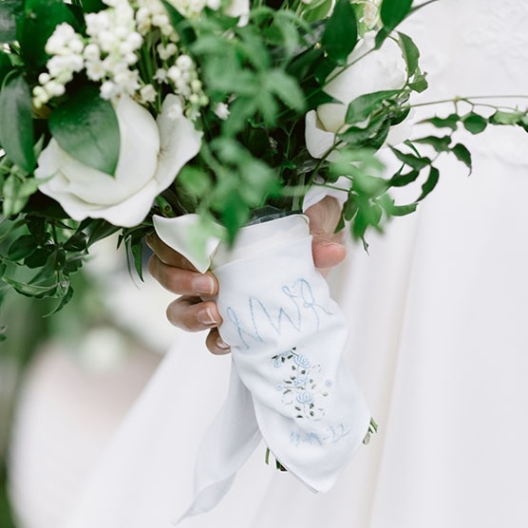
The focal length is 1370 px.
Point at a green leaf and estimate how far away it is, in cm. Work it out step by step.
Position in the image: (16, 122)
Edges: (10, 76), (22, 169)
Size in the image = √((22 - 10)² + (169 - 76)²) = 94 px
Physical size ≈ 5.1 cm
Distance = focal length · physical size / size in the image = 1370 · 5.1 / 94 = 74.3 cm
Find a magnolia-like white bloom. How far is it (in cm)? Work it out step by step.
Position in the image: (133, 165)
Edges: (57, 201), (194, 127)
Size in the image = √((194 - 57)² + (201 - 127)²) = 156 px
Physical size ≈ 8.8 cm
Distance = focal length · physical size / size in the image = 1370 · 8.8 / 156 = 77.3 cm
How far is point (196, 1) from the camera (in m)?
0.747
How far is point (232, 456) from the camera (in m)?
0.943
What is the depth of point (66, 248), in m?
0.868
